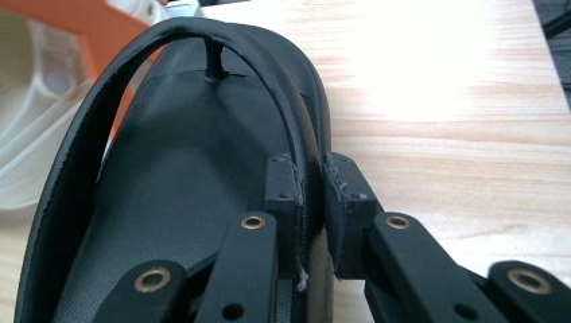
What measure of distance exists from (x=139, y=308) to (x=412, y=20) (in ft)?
0.964

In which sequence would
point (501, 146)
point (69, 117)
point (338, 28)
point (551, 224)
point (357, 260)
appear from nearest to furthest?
point (357, 260) → point (551, 224) → point (501, 146) → point (69, 117) → point (338, 28)

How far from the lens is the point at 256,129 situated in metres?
0.173

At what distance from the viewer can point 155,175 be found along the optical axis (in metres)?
0.176

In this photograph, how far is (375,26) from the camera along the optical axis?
0.268 metres

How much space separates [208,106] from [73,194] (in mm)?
93

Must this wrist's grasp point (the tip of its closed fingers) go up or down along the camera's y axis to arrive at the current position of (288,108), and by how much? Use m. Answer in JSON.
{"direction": "up", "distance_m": 0.025}

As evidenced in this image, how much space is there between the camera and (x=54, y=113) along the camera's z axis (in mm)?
219

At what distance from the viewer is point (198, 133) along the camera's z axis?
18.1 cm

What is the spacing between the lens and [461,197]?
0.170m

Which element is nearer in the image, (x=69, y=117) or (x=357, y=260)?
(x=357, y=260)

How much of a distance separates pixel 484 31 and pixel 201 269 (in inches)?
10.90

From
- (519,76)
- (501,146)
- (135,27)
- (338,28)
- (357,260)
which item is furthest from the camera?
(338,28)

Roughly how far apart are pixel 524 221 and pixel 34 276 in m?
0.258

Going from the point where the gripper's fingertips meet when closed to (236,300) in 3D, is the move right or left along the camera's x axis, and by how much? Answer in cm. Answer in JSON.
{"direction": "left", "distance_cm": 1.7}

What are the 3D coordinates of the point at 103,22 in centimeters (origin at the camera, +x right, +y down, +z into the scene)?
(-13.8, -10.6, 22.0)

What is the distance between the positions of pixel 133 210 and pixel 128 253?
0.024m

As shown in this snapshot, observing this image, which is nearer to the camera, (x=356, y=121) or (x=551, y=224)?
(x=551, y=224)

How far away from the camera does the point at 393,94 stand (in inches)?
8.71

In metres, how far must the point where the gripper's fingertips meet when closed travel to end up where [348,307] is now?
0.086

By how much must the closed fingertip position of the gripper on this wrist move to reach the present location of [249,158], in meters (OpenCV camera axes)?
(-0.029, -0.008, 0.053)

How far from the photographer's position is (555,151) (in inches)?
6.74

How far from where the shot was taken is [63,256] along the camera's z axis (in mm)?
162

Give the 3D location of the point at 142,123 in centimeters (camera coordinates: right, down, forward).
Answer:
(-9.5, -2.5, 19.5)

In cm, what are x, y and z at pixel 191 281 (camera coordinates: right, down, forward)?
(-1.9, 2.5, 6.1)

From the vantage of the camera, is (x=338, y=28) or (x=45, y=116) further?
(x=338, y=28)

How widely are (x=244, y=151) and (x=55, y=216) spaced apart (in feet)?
0.360
